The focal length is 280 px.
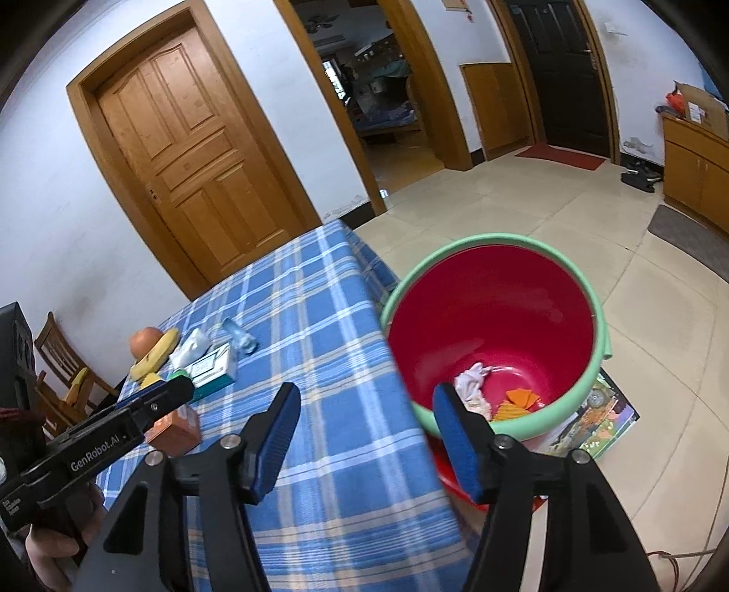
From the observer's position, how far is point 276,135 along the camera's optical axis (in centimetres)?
128.1

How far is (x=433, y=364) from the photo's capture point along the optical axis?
1.356ft

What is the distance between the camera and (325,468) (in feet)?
0.588

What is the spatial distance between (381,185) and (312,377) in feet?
7.879

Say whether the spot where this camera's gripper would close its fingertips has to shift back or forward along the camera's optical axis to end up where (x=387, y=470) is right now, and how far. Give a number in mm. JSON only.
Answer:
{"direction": "forward", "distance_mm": 34}

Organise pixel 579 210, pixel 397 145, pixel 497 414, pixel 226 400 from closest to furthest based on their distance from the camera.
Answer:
pixel 226 400, pixel 497 414, pixel 579 210, pixel 397 145

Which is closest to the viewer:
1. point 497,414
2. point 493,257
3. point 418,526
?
point 418,526

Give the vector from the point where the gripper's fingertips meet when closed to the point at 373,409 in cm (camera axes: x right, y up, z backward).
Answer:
(0.5, -3.2, -7.2)

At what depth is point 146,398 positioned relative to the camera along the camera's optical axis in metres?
0.125

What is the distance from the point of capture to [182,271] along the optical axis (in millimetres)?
1449

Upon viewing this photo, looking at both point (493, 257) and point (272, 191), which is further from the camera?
point (272, 191)

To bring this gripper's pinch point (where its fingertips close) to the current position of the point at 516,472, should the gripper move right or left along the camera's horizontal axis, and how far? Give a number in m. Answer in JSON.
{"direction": "right", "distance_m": 0.040}

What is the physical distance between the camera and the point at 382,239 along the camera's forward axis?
1574 millimetres

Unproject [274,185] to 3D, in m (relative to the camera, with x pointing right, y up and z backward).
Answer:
(-0.594, 0.857, -1.610)

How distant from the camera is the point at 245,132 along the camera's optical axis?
4.425ft

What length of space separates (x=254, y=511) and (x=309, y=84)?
1823mm

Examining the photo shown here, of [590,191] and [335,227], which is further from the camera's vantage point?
[590,191]

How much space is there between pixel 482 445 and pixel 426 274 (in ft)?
0.939

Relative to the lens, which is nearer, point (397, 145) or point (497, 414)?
point (497, 414)

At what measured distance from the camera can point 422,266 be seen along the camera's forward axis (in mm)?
337

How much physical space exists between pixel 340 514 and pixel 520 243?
32.4 centimetres

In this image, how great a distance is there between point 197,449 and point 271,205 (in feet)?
5.740

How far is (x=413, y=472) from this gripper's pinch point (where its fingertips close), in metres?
0.074

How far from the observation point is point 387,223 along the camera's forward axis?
170.7 cm

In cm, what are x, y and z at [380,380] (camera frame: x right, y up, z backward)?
(1.2, -5.1, -21.8)

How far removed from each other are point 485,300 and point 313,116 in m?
1.548

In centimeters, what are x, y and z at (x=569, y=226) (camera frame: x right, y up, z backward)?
(100.1, 44.5, -105.3)
